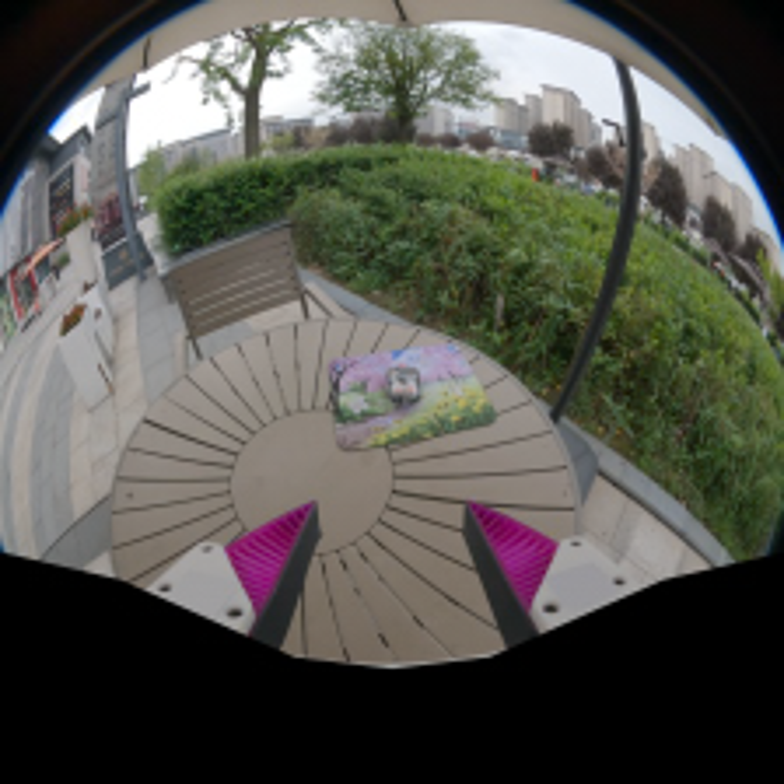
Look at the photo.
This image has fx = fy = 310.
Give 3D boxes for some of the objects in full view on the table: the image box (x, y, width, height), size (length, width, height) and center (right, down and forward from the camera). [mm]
colorful floral mouse pad: [329, 343, 168, 105]; [267, 214, 22]; [26, -10, 544] mm

